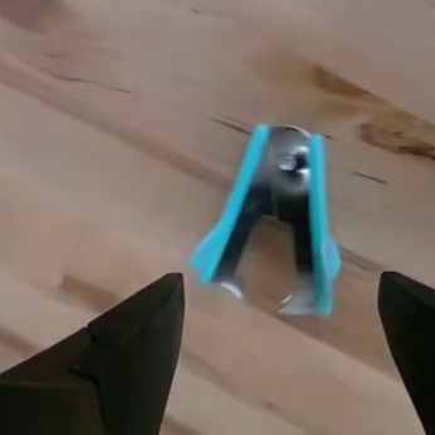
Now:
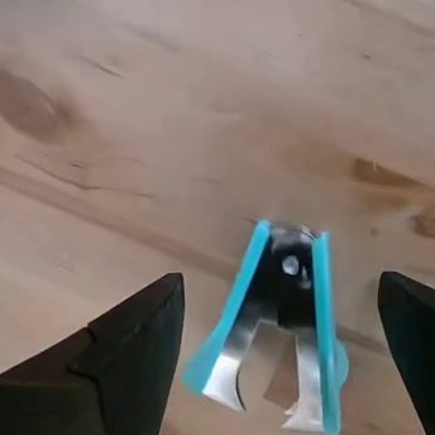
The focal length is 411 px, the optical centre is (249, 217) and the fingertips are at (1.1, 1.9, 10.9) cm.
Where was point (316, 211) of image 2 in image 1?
[278, 115]
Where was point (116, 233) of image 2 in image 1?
[97, 128]
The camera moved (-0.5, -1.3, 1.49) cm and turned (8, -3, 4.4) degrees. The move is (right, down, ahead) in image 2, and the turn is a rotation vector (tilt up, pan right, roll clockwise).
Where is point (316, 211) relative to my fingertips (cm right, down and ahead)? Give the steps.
Same point in image 1: (278, 115)
Lens distortion: small
With the camera's turn undone = (278, 115) rotated by (-8, 3, -4.4) degrees = (293, 171)
Shift in y = 171 - 211 = -40 px
Pixels from centre = 171 - 217 = -46 px
Depth = (focal length × move down - pixels from centre × move ahead) / shift = (411 × (-1.3) - (-46) × 1.49) / (-40) = (-534.3 - (-68.54)) / (-40) = -465.76 / (-40) = 11.6 cm
Right of the camera = (x - centre x) × depth / focal length = (316 - 249) × 11.6 / 411 = 1.9 cm
Down from the camera = (y - centre y) × depth / focal length = (211 - 217) × 11.6 / 411 = -0.2 cm
Offset = (right, down, depth) - fingertips = (1.9, -0.2, 11.6) - (1.1, 1.9, 10.9) = (0.8, -2.1, 0.7) cm
Between the fingers? maybe
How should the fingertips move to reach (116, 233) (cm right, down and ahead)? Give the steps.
Same point in image 1: (97, 128)
Lens distortion: small
With the camera's turn undone = (97, 128) rotated by (-8, 3, -4.4) degrees = (120, 198)
Shift in y = 198 - 233 = -35 px
Pixels from centre = 198 - 217 = -19 px
Depth = (focal length × move down - pixels from centre × move ahead) / shift = (411 × (-1.3) - (-19) × 1.49) / (-35) = (-534.3 - (-28.31)) / (-35) = -505.99 / (-35) = 14.5 cm
Right of the camera = (x - centre x) × depth / focal length = (116 - 249) × 14.5 / 411 = -4.7 cm
Down from the camera = (y - centre y) × depth / focal length = (233 - 217) × 14.5 / 411 = 0.6 cm
Offset = (right, down, depth) - fingertips = (-4.7, 0.6, 14.5) - (1.1, 1.9, 10.9) = (-5.8, -1.3, 3.6) cm
Between the fingers? no
